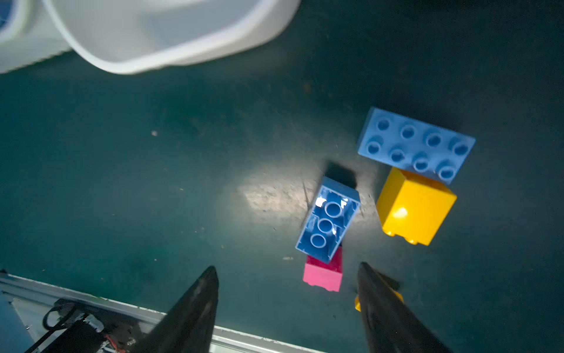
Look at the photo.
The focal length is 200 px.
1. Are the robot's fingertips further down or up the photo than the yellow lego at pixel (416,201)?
Down.
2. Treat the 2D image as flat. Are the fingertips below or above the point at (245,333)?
Above.
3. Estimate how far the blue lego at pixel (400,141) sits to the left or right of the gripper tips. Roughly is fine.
Right: 8 centimeters.
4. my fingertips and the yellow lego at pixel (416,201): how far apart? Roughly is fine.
Around 10 centimeters.
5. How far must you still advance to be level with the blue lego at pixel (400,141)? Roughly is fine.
Around 6 centimeters.
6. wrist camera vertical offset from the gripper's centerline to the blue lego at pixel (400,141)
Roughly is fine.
Up: 4 centimeters.
